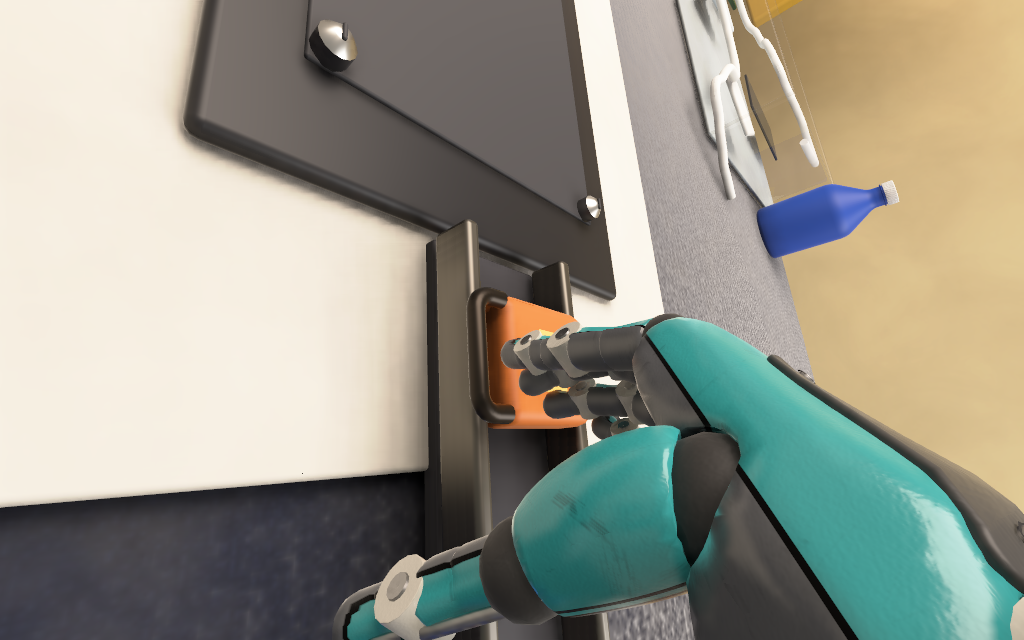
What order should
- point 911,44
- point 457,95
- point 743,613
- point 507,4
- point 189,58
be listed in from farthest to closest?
1. point 911,44
2. point 507,4
3. point 457,95
4. point 189,58
5. point 743,613

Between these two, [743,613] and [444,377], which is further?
[444,377]

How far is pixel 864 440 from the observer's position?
1.87 inches

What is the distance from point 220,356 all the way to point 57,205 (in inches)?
2.09

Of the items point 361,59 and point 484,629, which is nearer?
point 484,629

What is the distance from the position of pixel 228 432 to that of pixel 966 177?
2246 mm

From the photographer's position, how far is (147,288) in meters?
0.124

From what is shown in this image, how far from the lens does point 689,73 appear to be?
0.791 metres

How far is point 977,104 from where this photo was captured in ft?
5.135

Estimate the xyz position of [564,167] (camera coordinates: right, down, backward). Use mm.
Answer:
(35, -102, -301)

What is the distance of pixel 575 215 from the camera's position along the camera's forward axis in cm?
29.7

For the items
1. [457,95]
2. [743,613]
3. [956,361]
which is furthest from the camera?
[956,361]

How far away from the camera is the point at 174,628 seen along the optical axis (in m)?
0.118

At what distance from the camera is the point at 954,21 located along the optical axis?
1.647 meters

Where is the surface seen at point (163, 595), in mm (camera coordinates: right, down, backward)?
(-92, 73, -118)

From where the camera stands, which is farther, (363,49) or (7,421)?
(363,49)

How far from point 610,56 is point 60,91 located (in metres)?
0.461

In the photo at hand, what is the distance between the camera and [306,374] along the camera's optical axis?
0.150 m

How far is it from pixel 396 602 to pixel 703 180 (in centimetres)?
72.1

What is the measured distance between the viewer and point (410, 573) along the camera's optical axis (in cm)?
7.6

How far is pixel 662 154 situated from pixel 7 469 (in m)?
0.589

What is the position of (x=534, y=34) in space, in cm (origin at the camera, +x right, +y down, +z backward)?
(1.6, -20.2, -31.7)

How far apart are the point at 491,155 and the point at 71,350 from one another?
19.0 cm
